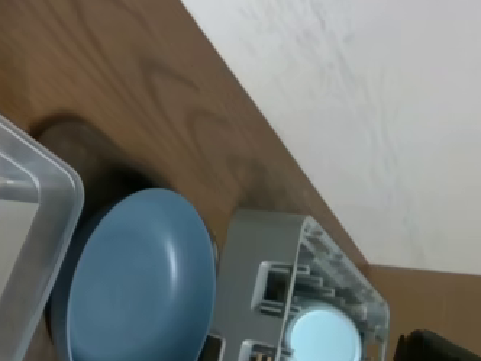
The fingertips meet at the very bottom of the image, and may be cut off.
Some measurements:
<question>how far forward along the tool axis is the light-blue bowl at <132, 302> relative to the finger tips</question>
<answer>Around 304 mm to go.</answer>
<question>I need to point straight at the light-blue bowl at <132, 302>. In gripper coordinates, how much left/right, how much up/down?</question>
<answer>You'd move 41 mm to the left and 237 mm down.</answer>
